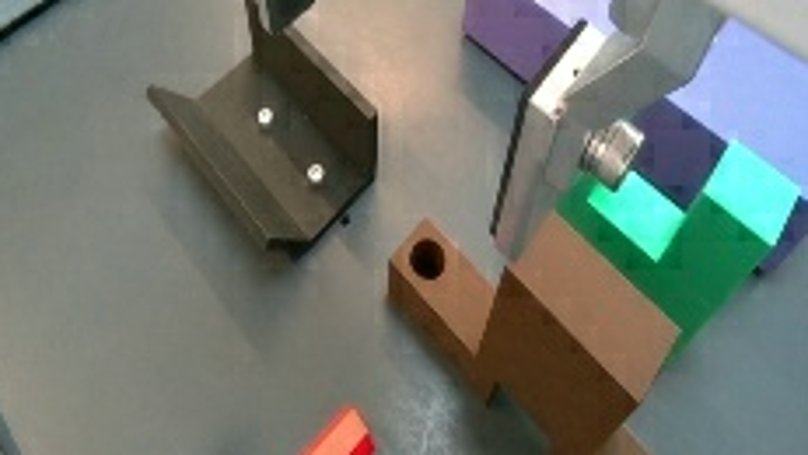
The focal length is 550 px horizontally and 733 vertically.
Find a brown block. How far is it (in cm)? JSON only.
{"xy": [575, 355], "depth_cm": 20.7}
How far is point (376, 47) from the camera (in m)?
0.41
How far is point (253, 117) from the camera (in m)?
0.37
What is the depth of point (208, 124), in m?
0.36
